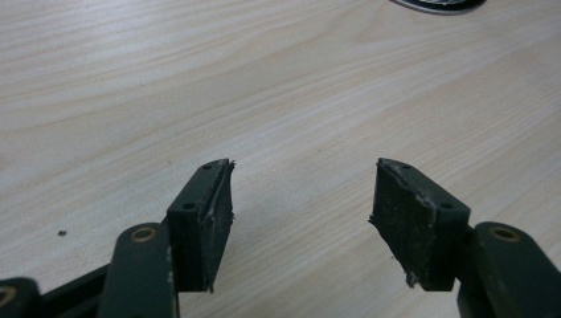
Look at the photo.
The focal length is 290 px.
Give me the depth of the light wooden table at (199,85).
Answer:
17.3 cm.
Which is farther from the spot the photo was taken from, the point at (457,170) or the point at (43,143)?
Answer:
The point at (457,170).
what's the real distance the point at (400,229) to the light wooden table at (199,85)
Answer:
13.8 cm.
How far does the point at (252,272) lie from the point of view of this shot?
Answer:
13.7 cm.
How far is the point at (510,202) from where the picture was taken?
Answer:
17.6 cm.
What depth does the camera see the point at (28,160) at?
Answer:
14.0 cm.
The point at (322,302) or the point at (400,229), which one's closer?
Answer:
The point at (400,229).
